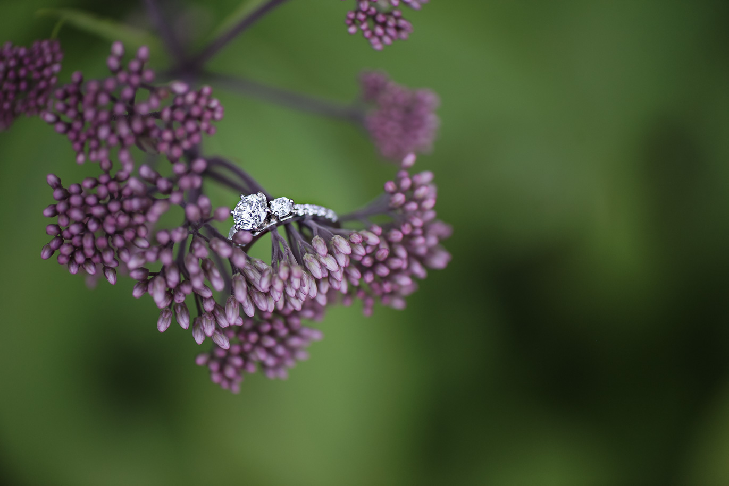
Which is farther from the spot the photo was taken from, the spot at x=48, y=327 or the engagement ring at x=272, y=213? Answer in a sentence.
I'd go with the spot at x=48, y=327.

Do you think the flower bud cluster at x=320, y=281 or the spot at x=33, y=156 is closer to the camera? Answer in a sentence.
The flower bud cluster at x=320, y=281 is closer to the camera.

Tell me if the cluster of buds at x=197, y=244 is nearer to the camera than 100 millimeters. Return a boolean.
True

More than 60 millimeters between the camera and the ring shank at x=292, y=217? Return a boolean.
True

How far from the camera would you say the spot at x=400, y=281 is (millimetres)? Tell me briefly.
About 101 millimeters.

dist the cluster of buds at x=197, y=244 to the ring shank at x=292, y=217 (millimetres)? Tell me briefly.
16 millimeters or so.

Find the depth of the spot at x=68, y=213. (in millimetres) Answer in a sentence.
Its depth is about 84 millimeters.

